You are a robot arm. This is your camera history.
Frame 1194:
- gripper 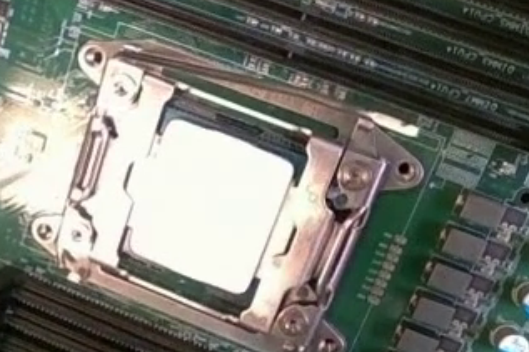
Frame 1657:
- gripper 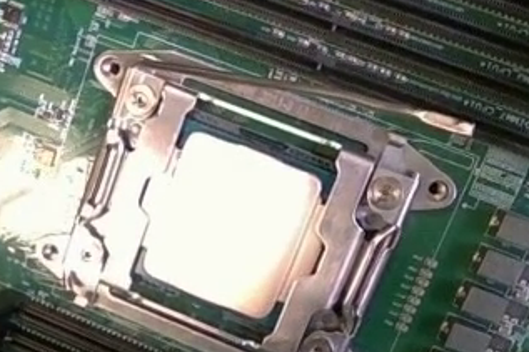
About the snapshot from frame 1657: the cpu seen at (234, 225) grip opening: 0.039 meters
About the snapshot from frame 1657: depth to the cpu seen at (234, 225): 0.175 meters
